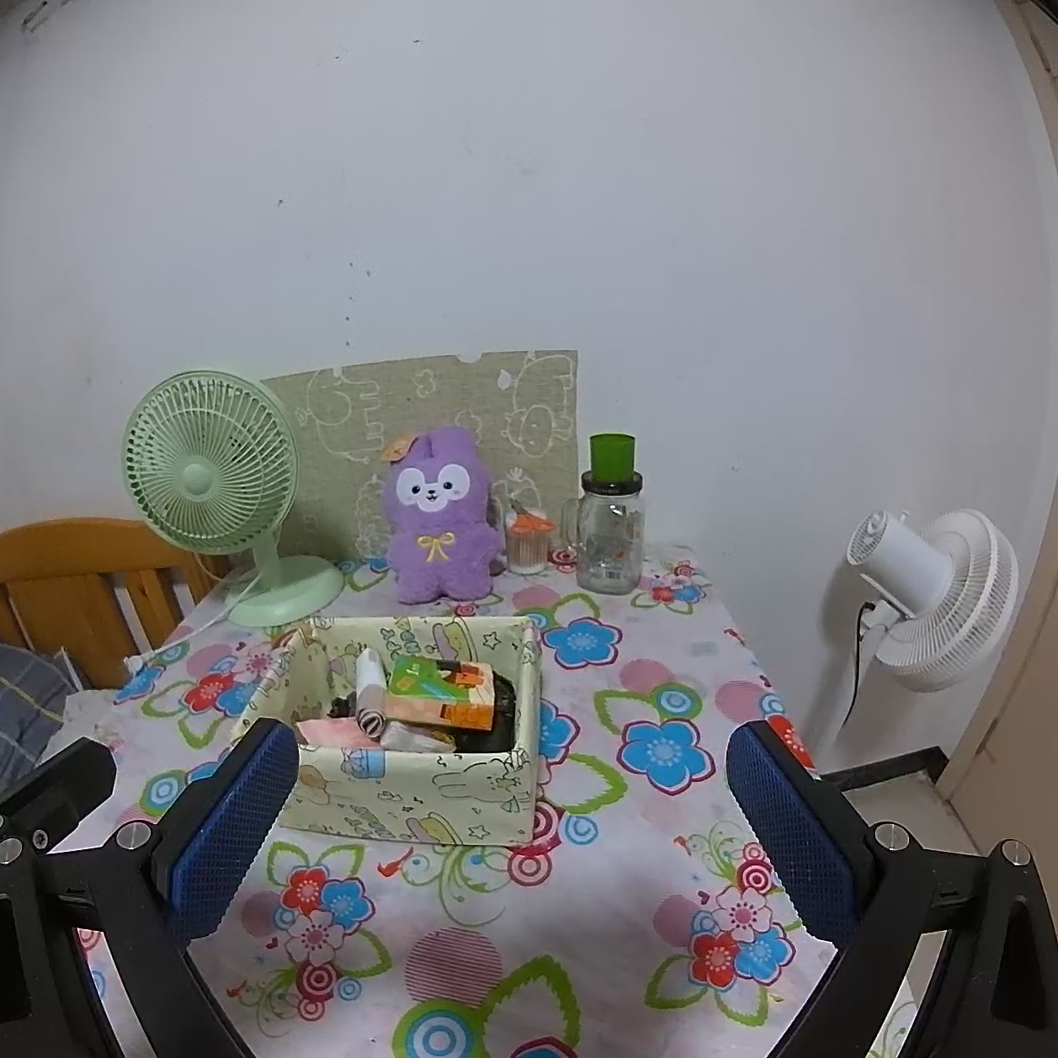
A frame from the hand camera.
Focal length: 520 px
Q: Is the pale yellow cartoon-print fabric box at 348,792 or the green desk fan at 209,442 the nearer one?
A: pale yellow cartoon-print fabric box
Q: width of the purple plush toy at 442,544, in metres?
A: 0.123
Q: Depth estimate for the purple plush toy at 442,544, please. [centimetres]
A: 61.0
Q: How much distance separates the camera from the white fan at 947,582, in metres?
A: 0.542
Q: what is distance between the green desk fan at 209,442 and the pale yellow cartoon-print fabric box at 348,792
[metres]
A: 0.382
